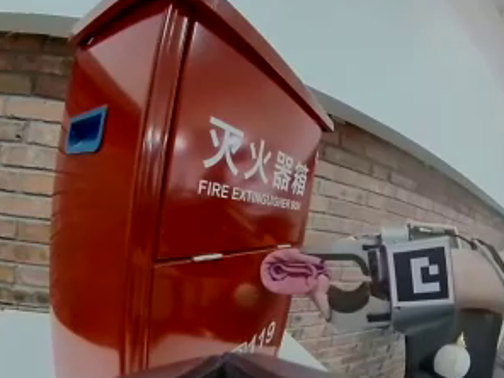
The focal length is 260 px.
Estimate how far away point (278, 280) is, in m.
0.303
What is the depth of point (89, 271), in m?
0.201
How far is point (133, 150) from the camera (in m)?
0.161
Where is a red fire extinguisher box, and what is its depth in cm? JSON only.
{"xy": [191, 133], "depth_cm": 18.8}
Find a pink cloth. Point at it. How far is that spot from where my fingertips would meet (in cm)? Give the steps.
Where the fingertips would meet: at (236, 345), depth ≈ 11.0 cm
Pink cloth: at (288, 273), depth ≈ 29.6 cm
Forward = object depth - fingertip depth = 29.6 - 11.0 = 18.6 cm
Right of the fingertips ≈ 7.4 cm
Down from the fingertips ≈ 0.1 cm
Straight-line distance = √(forward² + right² + down²) = √(18.6² + 7.4² + 0.1²) = 20.0 cm
